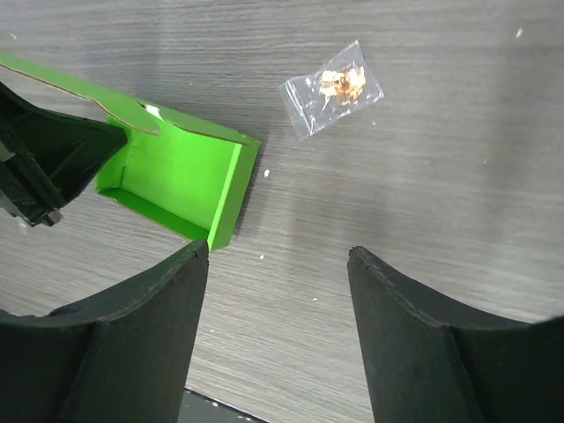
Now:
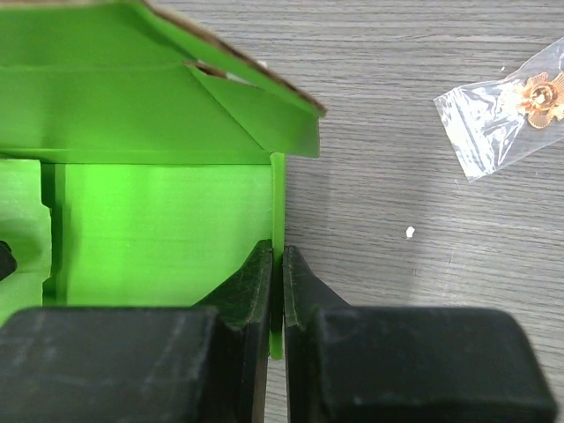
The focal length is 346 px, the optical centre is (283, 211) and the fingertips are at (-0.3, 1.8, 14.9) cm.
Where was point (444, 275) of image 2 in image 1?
[284, 199]
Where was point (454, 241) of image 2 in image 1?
[291, 179]
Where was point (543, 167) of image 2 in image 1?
[344, 131]
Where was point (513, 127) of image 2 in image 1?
[325, 104]
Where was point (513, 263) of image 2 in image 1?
[323, 192]
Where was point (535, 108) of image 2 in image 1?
[339, 91]
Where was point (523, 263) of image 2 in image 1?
[328, 192]
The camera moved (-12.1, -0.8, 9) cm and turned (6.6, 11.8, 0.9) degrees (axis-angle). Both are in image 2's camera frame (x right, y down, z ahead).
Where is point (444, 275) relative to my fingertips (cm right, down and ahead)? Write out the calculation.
In image 1: (284, 199)
Lens distortion: small
With the camera's turn undone = (284, 199) rotated by (-6.6, -11.8, -0.9) degrees = (212, 240)
Parallax in x = 212 - 444 = -232 px
Pixels from centre = 212 - 283 = -71 px
Depth = (focal length * move right - pixels from centre * move ahead) / parallax = (346 * (-12.1) - (-71) * 9) / (-232) = (-4186.6 - (-639)) / (-232) = -3547.6 / (-232) = 15.3 cm
Right of the camera = (x - centre x) * depth / focal length = (444 - 283) * 15.3 / 346 = 7.1 cm
Down from the camera = (y - centre y) * depth / focal length = (275 - 211) * 15.3 / 346 = 2.8 cm
From the fingertips = (right, down, depth) - fingertips = (7.1, 2.8, 15.3) - (-0.3, 1.8, 14.9) = (7.4, 1.0, 0.4) cm
Between the fingers? no
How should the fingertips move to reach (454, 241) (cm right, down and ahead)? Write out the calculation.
In image 1: (291, 179)
Lens distortion: small
With the camera's turn undone = (291, 179) rotated by (-6.6, -11.8, -0.9) degrees = (219, 219)
Parallax in x = 219 - 454 = -235 px
Pixels from centre = 219 - 283 = -64 px
Depth = (focal length * move right - pixels from centre * move ahead) / parallax = (346 * (-12.1) - (-64) * 9) / (-235) = (-4186.6 - (-576)) / (-235) = -3610.6 / (-235) = 15.4 cm
Right of the camera = (x - centre x) * depth / focal length = (454 - 283) * 15.4 / 346 = 7.6 cm
Down from the camera = (y - centre y) * depth / focal length = (241 - 211) * 15.4 / 346 = 1.3 cm
From the fingertips = (right, down, depth) - fingertips = (7.6, 1.3, 15.4) - (-0.3, 1.8, 14.9) = (7.9, -0.5, 0.5) cm
Between the fingers? no
